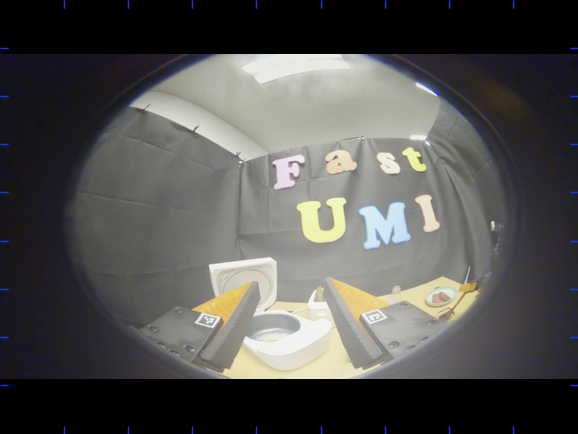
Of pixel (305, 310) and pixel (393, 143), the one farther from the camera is pixel (393, 143).
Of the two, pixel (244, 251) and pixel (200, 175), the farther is pixel (244, 251).
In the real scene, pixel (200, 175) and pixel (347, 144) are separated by 130.8 centimetres, point to point.
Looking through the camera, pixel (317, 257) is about 95.8 centimetres away.
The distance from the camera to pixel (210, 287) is 81.3 centimetres.
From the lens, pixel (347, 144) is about 109.6 centimetres away.
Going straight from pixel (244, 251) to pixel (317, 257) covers 61.6 centimetres.
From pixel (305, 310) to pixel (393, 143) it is 172.0 centimetres.
